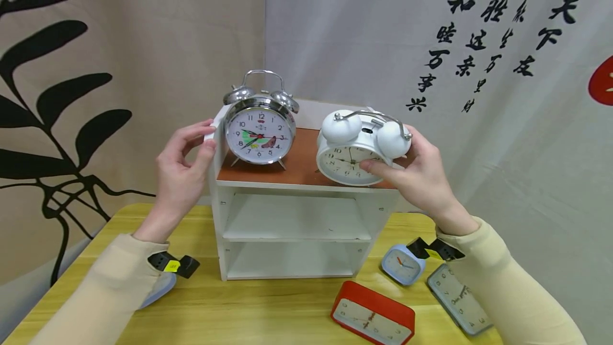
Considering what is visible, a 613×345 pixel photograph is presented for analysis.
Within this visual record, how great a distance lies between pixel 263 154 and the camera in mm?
363

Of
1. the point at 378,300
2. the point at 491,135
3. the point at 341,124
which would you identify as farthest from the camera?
the point at 491,135

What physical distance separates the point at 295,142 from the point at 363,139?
216 millimetres

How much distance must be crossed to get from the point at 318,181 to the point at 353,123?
15.0 centimetres

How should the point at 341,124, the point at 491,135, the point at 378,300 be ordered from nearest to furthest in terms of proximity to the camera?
the point at 341,124, the point at 378,300, the point at 491,135

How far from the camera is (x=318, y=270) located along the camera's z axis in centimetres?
56.2

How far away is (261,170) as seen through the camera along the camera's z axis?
1.240 feet

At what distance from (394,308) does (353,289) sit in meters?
0.078

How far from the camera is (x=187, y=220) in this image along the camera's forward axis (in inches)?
25.39

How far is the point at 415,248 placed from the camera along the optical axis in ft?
1.095

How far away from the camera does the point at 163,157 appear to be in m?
0.284

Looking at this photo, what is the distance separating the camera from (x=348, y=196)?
586mm

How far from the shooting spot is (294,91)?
53.8 cm

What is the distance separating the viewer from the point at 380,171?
284 millimetres

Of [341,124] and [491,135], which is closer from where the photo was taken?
[341,124]

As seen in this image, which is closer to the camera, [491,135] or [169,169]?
[169,169]

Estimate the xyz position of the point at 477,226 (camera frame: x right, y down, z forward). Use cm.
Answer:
(19.9, 7.1, 27.4)

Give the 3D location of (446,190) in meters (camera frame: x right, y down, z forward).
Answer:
(0.162, 0.024, 0.273)

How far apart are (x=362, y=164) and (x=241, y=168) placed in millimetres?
195

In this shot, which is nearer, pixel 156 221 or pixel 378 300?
pixel 156 221

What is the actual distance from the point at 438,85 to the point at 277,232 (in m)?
0.514

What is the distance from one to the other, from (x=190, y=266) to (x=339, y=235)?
0.279m

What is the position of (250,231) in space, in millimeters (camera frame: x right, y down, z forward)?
(-118, 128, 449)
